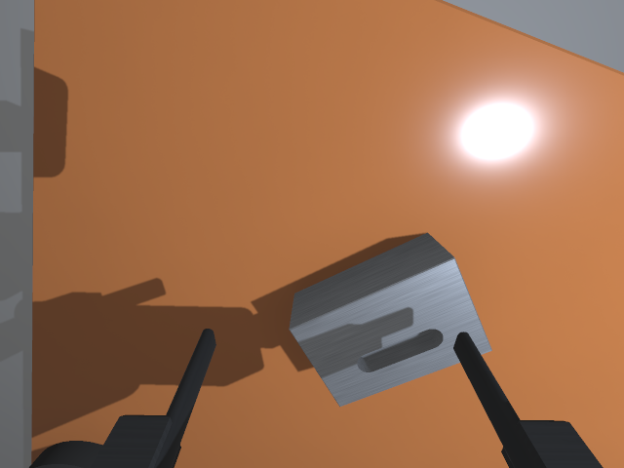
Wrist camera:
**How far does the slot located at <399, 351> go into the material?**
11 mm.

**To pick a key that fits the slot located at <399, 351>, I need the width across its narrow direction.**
12 mm.

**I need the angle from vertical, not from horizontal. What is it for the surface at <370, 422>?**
90°.

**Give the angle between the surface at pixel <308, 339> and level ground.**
0°.

